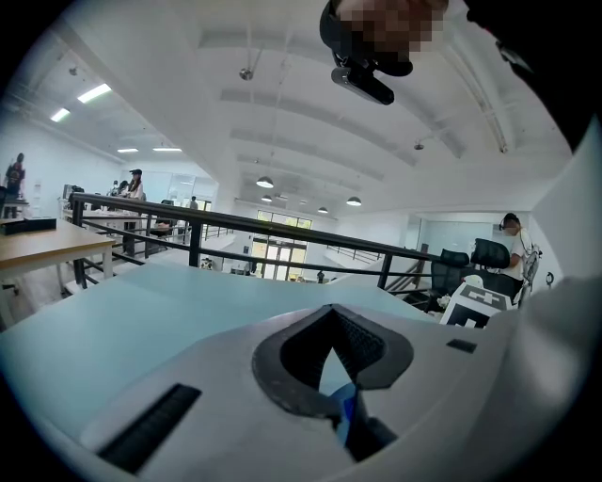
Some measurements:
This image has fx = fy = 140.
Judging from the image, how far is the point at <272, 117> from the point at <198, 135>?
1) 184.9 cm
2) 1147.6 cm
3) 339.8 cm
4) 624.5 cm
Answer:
1
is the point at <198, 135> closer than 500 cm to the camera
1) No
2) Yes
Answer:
2
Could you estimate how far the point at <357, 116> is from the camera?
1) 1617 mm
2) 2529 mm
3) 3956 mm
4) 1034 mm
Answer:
2
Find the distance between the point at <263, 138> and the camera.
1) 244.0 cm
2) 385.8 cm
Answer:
2
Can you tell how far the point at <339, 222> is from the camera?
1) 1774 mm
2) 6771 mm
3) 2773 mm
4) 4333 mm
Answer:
2
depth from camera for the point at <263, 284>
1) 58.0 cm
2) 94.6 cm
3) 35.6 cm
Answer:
1
